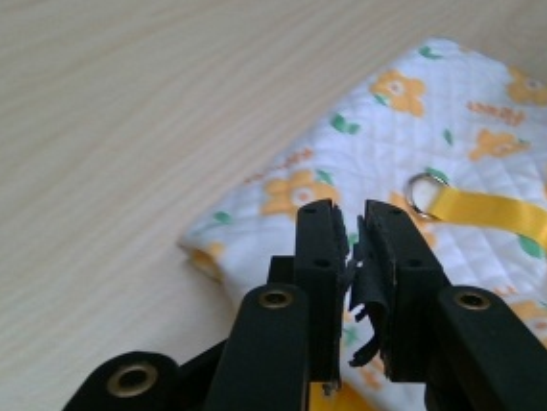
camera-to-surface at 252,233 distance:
7.0 inches
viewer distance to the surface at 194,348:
6.7 inches
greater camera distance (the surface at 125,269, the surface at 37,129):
the surface at 37,129
